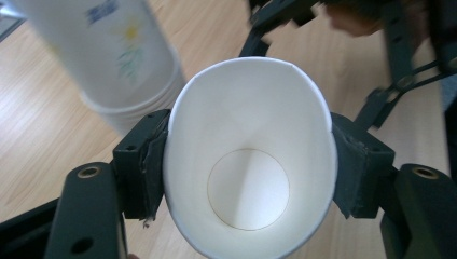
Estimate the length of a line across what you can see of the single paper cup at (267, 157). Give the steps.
Actual size ≈ 6.5 cm
Endpoints: (165, 157), (336, 157)
Apparent size = 336 - 165 = 171 px
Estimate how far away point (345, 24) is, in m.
0.172
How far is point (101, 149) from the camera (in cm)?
25.1
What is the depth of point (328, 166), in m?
0.091
